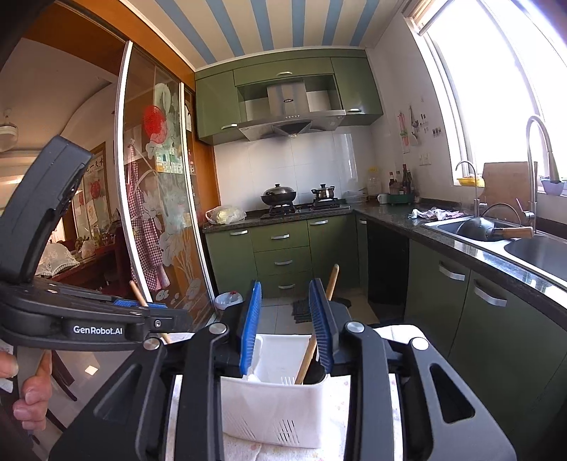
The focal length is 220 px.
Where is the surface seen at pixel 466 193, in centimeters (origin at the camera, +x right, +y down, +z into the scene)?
(110.5, -24.3, 93.4)

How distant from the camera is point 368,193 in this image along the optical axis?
2128 millimetres

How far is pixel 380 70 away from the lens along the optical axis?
4.850 ft

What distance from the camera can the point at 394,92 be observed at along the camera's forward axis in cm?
141.5

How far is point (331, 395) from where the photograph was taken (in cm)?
25.1

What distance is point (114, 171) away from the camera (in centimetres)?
232.1

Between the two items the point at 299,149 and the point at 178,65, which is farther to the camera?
the point at 299,149

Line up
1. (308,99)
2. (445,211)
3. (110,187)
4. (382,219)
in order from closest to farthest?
(445,211), (382,219), (308,99), (110,187)

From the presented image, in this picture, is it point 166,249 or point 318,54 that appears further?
point 318,54

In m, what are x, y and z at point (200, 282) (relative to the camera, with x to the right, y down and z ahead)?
(-0.665, 0.391, 1.674)

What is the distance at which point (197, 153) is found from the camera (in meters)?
1.87

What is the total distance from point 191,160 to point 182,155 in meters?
0.16

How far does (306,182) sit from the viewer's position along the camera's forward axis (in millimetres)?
2209

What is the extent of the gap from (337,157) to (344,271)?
118.0cm

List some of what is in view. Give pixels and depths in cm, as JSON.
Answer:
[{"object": "basket", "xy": [276, 408], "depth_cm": 13.9}]

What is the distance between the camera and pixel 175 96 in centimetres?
140.5

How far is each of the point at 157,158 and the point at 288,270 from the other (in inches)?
52.91

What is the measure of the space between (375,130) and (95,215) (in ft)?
13.41
